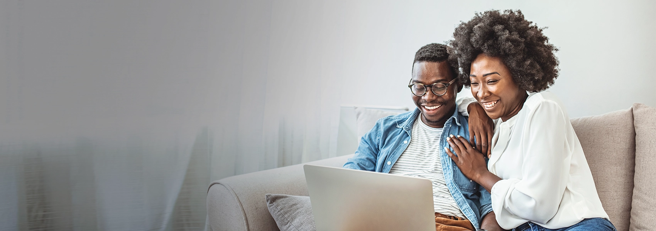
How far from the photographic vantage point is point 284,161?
2096 mm

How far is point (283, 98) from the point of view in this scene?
2.06 metres

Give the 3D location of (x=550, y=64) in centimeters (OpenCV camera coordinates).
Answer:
(65, -15, 113)

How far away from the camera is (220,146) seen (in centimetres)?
179

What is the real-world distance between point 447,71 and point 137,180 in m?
1.23

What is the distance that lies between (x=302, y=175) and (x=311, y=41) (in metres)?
0.96

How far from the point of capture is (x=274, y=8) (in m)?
1.97

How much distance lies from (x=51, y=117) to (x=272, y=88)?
97cm

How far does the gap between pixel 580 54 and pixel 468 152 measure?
0.75 meters

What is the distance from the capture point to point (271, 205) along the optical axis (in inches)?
48.1

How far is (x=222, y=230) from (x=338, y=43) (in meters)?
1.40

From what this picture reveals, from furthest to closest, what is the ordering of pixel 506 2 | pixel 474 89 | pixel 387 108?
pixel 387 108
pixel 506 2
pixel 474 89

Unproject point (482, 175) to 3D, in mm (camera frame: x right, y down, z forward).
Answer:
(457, 178, 1148)

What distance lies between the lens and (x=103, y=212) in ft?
4.67

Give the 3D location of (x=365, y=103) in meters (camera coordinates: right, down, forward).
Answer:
(0.24, -0.08, 2.46)

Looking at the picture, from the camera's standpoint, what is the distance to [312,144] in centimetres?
225

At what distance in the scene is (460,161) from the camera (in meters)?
1.21

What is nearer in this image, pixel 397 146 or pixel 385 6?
pixel 397 146

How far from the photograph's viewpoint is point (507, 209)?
103 cm

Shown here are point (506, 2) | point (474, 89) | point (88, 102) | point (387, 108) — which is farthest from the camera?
point (387, 108)

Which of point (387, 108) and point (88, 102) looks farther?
point (387, 108)

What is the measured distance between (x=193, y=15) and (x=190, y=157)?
61 cm

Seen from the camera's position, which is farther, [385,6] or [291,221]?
[385,6]
